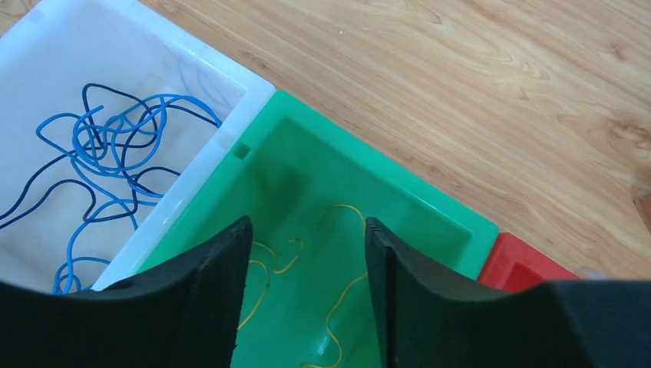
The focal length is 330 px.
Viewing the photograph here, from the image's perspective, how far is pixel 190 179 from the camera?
0.469 ft

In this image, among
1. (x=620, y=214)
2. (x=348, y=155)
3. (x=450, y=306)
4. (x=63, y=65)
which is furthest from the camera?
(x=620, y=214)

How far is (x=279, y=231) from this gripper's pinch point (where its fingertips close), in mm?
70

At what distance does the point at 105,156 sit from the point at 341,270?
0.556 ft

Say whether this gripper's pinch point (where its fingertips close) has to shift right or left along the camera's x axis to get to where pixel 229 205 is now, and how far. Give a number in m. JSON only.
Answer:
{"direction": "left", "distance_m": 0.039}

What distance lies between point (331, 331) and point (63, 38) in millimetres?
217

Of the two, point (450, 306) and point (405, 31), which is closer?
point (450, 306)

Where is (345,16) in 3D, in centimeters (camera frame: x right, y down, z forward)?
(1.8, -13.1, 25.9)

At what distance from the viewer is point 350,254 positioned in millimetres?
213

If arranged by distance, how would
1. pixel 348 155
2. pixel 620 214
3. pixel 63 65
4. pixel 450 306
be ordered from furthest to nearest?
1. pixel 620 214
2. pixel 63 65
3. pixel 348 155
4. pixel 450 306

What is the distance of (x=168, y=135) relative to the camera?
0.223 meters

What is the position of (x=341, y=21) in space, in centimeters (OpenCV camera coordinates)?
(1.5, -12.7, 25.8)

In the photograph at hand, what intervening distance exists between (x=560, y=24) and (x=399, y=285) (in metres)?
0.300

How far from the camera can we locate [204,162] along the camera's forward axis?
145 mm

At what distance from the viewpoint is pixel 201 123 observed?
22.5cm

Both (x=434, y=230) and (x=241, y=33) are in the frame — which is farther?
(x=241, y=33)

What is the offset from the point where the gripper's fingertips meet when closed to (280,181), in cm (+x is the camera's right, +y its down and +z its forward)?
(-2.1, -2.0, 6.4)

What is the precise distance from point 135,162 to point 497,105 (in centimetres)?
26.2

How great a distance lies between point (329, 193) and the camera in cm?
21.9

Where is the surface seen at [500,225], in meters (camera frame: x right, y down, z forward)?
(0.124, 0.030, 0.227)

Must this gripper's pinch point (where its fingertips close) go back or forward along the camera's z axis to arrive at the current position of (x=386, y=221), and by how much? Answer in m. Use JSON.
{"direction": "forward", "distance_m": 0.058}

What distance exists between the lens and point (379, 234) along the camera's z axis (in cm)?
11.7

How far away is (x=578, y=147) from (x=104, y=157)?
0.332 meters

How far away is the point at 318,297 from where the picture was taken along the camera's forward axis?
20.6 centimetres

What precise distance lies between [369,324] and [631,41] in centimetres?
31.0

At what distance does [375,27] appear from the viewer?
0.258 m

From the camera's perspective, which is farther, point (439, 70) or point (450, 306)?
point (439, 70)
